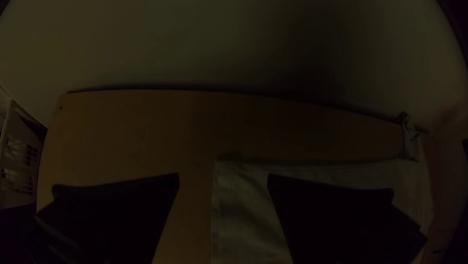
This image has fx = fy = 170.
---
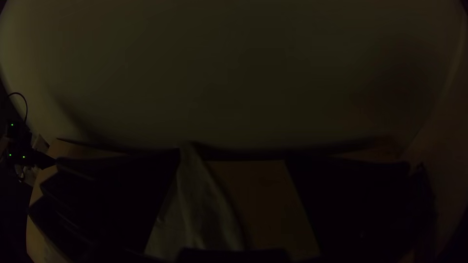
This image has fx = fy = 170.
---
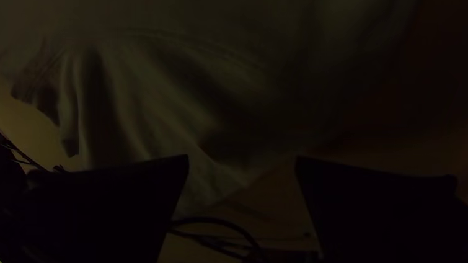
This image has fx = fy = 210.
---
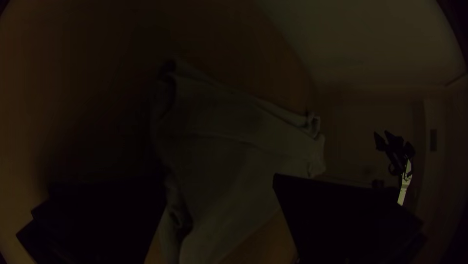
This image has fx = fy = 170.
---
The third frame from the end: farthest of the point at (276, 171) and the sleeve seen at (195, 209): point at (276, 171)
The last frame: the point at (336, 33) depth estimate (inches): 14
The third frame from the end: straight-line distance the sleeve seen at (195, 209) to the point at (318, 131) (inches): 10
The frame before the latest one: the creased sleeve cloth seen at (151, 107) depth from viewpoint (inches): 5
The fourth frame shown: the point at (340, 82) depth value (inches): 33
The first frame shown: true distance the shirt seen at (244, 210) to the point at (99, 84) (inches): 11
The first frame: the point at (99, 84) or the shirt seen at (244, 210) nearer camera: shirt seen at (244, 210)
